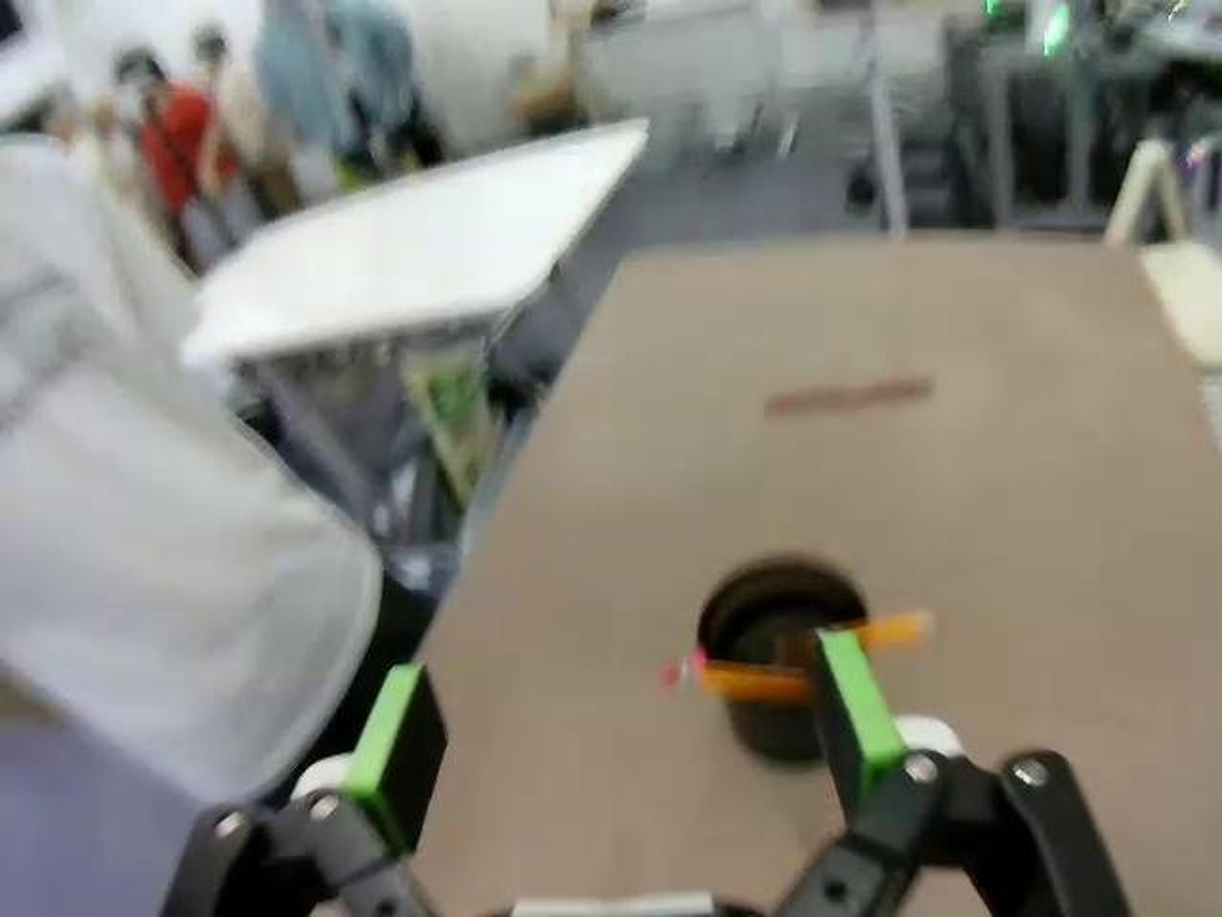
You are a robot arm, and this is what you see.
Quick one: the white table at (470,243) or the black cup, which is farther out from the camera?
white table

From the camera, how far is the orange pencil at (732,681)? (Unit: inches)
11.7

